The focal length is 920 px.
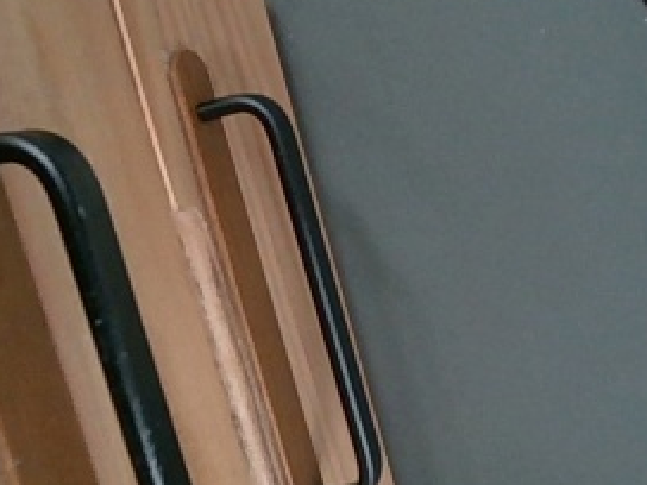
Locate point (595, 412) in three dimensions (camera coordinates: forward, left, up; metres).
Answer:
(0.463, -0.138, -0.086)

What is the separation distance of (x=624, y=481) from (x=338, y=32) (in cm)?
27.1

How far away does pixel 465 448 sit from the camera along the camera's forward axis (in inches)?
19.16

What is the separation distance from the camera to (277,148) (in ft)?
1.160

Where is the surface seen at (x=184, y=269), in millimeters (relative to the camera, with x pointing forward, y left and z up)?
(317, 48, -9)

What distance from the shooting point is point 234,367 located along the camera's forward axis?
0.336 m

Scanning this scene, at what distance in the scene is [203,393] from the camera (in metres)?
0.310

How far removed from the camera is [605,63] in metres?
0.428

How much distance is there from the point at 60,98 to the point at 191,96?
84 millimetres

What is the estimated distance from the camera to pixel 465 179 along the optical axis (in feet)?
1.501

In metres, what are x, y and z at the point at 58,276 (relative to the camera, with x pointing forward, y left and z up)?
(0.239, 0.069, -0.009)

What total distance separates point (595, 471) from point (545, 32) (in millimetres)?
224

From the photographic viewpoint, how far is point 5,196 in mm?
227

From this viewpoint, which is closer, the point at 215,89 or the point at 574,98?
the point at 215,89

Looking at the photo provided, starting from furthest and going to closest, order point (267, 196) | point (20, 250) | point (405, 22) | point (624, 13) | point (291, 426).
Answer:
1. point (405, 22)
2. point (624, 13)
3. point (267, 196)
4. point (291, 426)
5. point (20, 250)

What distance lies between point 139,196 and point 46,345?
0.273ft

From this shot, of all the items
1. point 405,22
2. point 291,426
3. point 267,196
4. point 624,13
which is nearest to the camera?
point 291,426

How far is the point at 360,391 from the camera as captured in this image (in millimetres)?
358

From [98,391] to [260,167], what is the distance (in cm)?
16.6

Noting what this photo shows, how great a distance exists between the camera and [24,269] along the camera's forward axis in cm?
22.8

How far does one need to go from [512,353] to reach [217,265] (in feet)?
0.637

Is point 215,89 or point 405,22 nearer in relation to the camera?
point 215,89

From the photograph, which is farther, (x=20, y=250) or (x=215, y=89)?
(x=215, y=89)
